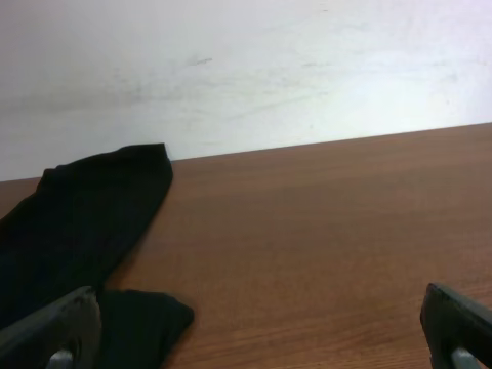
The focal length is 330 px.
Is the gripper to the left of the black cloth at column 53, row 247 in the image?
no
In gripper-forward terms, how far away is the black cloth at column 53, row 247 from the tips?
0.254 meters
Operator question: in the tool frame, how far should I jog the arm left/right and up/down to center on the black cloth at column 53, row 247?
left by 0.254 meters / down by 0.172 meters
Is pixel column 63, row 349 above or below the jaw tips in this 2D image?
below
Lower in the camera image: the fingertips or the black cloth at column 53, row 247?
the fingertips
